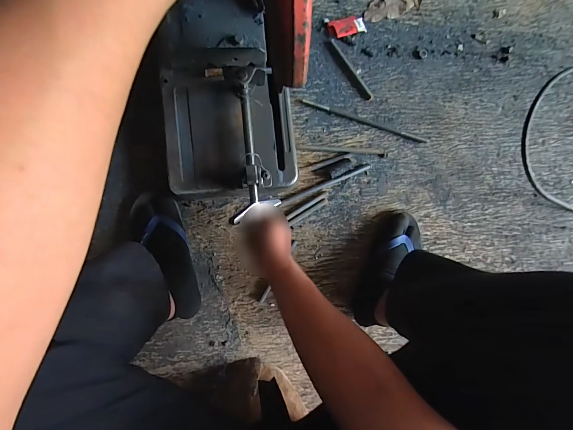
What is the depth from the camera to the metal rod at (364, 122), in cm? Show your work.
Edges: (299, 100), (427, 142)
Actual span parallel to the image plane ~ 30.6 cm
Apparent span = sqrt((427 - 299)**2 + (142 - 100)**2) = 135 px
Focal length ~ 300 px
Depth = focal length * actual span / apparent span = 300 * 30.6 / 135 = 68.0 cm
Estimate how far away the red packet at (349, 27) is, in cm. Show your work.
Edges: (328, 31), (363, 22)
Actual span parallel to the image plane ~ 8.3 cm
Apparent span = sqrt((363 - 328)**2 + (31 - 22)**2) = 36 px
Depth = focal length * actual span / apparent span = 300 * 8.3 / 36 = 69.2 cm
